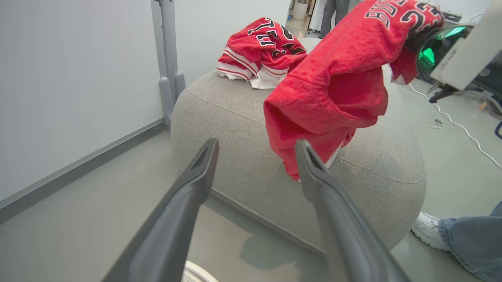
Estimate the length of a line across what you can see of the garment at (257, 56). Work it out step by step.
Physical size: about 14.7 cm
Opposite edges: (235, 78), (286, 29)
Apparent size = sqrt((286 - 235)^2 + (78 - 29)^2) = 71 px
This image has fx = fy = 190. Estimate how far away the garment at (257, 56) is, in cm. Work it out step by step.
Depth = focal length * physical size / apparent size = 190 * 14.7 / 71 = 39.3 cm
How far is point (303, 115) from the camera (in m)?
0.178
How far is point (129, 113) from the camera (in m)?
0.606
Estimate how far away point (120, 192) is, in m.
0.545
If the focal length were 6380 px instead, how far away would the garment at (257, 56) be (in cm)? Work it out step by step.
Depth = focal length * physical size / apparent size = 6380 * 14.7 / 71 = 1320.9 cm
